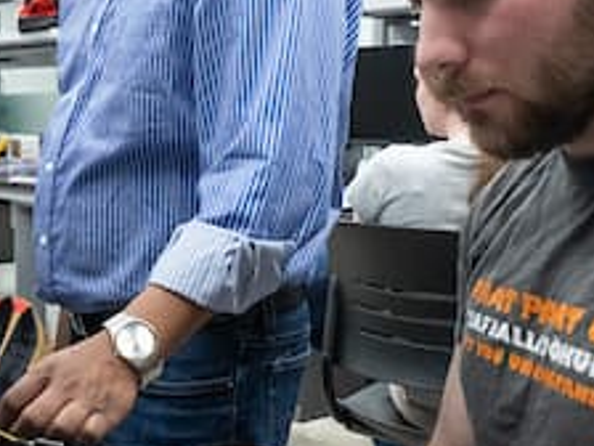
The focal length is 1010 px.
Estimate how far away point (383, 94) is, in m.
3.342
